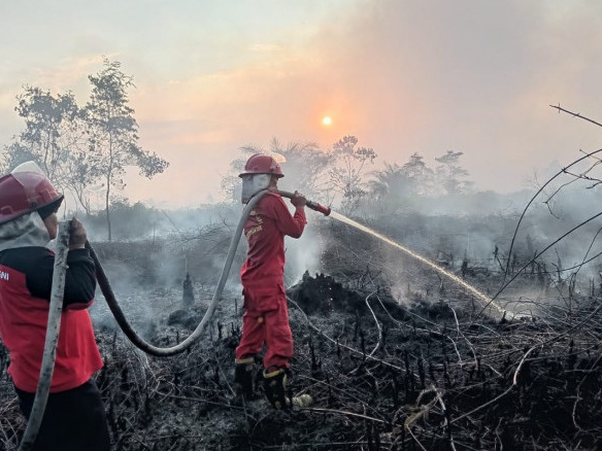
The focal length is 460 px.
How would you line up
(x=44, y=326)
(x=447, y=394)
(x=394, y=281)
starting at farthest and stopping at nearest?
(x=394, y=281) → (x=447, y=394) → (x=44, y=326)

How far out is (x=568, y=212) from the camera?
753 inches

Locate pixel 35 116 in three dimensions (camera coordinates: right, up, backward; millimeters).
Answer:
(-10163, 4162, -17449)

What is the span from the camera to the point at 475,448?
321cm

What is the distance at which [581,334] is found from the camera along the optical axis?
4.75 m

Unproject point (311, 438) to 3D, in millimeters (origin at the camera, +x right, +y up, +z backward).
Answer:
(84, -1656, -3632)

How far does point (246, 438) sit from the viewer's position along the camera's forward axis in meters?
3.71

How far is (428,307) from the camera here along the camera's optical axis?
20.9 ft

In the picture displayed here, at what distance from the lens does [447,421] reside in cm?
330

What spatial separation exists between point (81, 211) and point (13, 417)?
2126cm

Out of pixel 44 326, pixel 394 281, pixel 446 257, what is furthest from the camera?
pixel 446 257

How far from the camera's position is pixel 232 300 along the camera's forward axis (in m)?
8.00

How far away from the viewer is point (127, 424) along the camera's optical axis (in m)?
3.87

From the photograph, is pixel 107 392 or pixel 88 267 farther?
pixel 107 392

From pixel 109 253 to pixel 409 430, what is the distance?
37.6ft

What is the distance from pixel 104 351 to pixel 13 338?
10.4ft

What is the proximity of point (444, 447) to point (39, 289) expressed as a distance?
2775mm

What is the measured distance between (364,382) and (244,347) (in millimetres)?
1187

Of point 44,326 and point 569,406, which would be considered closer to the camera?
point 44,326

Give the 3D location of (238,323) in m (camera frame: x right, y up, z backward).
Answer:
(-0.84, -1.33, -6.27)

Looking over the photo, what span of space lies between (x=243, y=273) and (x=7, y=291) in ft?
7.66

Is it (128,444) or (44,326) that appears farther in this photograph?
(128,444)

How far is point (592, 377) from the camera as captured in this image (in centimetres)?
381
